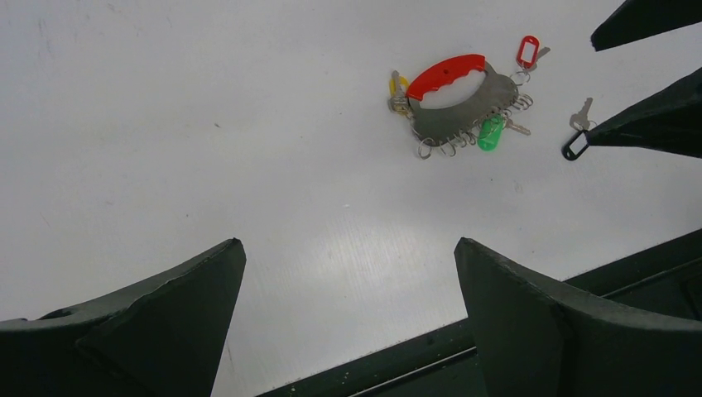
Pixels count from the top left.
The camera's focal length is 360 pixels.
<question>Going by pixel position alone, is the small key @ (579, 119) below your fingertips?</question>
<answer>No</answer>
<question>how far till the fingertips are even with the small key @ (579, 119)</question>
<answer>0.288 m</answer>
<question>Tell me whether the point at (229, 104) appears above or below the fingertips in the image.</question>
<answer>Above</answer>
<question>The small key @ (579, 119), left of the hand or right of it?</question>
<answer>Right</answer>
